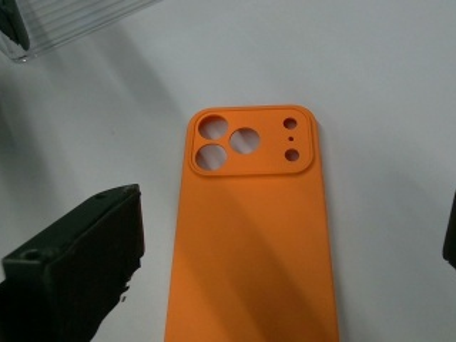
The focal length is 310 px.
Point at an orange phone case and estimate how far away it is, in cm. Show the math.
Pixel: (252, 281)
Endpoints: (177, 223), (325, 223)
Size in pixels = 325 - 177 = 148 px
Real size ≈ 7.3 cm
Depth = focal length * real size / size in pixels = 310 * 7.3 / 148 = 15.3 cm
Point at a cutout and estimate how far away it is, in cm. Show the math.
Pixel: (244, 138)
Endpoints: (230, 141), (258, 141)
Size in pixels = 258 - 230 = 28 px
Real size ≈ 1.6 cm
Depth = focal length * real size / size in pixels = 310 * 1.6 / 28 = 17.7 cm
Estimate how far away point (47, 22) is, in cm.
24.2
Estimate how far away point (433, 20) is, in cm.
22.2
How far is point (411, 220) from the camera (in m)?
0.161
